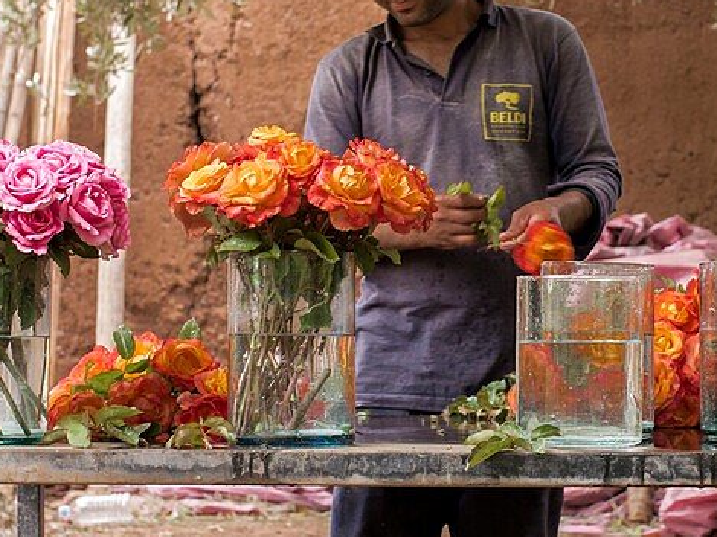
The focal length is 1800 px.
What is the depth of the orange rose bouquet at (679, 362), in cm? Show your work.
Endpoints: (676, 284), (676, 429)
Physical span ≈ 22.0 cm
Apparent span = 429 - 284 = 145 px
Distance = focal length × physical span / apparent span = 1800 × 22.0 / 145 = 273.1 cm
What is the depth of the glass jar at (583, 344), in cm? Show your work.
Endpoints: (583, 262), (583, 447)
Physical span ≈ 26.1 cm
Apparent span = 447 - 262 = 185 px
Distance = focal length × physical span / apparent span = 1800 × 26.1 / 185 = 253.9 cm
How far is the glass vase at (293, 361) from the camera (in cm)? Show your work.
Endpoints: (293, 252), (293, 445)
Physical span ≈ 27.8 cm
Apparent span = 445 - 252 = 193 px
Distance = focal length × physical span / apparent span = 1800 × 27.8 / 193 = 259.3 cm
